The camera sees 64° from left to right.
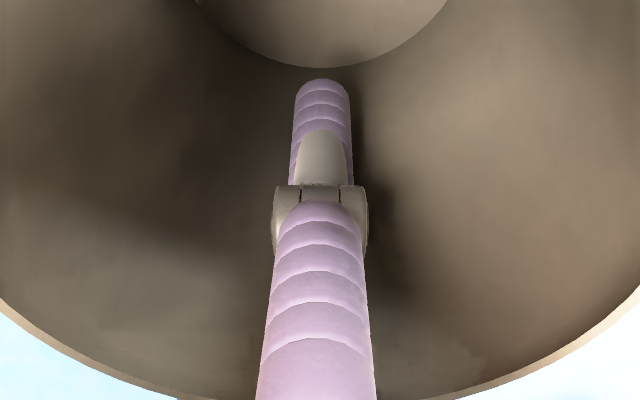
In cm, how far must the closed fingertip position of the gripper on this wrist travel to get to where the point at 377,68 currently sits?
3.7

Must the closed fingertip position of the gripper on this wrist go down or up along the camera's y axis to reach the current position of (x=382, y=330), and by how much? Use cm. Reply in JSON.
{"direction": "down", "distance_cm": 3.5}

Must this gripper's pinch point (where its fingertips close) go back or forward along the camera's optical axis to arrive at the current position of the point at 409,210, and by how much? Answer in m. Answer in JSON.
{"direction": "back", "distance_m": 0.024}

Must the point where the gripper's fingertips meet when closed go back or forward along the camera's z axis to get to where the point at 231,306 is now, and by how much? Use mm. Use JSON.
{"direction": "back", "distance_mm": 39}

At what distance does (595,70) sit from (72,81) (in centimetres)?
8.0

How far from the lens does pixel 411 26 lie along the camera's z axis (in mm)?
149

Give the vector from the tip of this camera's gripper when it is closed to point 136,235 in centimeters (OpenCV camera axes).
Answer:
(-3.3, 1.8, -4.2)

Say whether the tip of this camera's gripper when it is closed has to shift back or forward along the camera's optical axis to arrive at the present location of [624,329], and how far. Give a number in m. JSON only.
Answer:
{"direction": "forward", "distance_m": 0.275}

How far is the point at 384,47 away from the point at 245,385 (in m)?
0.108

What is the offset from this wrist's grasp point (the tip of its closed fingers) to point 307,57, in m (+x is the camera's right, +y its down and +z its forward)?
(-0.004, -0.032, 0.024)

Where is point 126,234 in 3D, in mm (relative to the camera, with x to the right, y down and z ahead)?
(-33, 6, 88)

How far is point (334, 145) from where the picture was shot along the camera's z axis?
0.107m

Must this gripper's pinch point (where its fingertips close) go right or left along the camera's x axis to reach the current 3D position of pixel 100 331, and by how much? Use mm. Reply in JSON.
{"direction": "left", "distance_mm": 33}

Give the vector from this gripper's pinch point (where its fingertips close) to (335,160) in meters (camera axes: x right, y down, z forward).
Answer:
(0.003, 0.004, -0.030)

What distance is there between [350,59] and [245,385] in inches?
4.15

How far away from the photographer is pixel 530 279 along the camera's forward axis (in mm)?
79

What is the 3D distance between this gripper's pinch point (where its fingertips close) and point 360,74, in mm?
35

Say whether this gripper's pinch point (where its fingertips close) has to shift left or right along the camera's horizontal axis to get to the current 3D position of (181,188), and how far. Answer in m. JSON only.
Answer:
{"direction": "left", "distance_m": 0.029}

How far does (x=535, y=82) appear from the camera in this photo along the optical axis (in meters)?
0.092

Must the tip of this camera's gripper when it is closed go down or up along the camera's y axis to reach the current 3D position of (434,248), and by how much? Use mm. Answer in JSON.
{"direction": "down", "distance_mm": 21}
